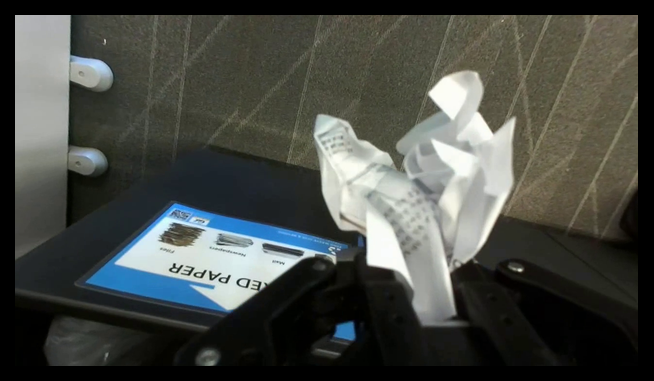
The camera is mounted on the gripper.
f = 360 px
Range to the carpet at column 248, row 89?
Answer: 92.2 cm.
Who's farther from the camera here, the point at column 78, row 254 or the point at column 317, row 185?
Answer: The point at column 317, row 185.
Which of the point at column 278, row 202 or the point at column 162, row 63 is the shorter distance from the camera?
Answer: The point at column 278, row 202.
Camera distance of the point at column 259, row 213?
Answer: 59.5 cm.
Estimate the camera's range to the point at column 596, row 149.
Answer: 98.3 cm.
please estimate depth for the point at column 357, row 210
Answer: 14.6 cm.
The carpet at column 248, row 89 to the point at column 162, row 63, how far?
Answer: 22.5 cm.
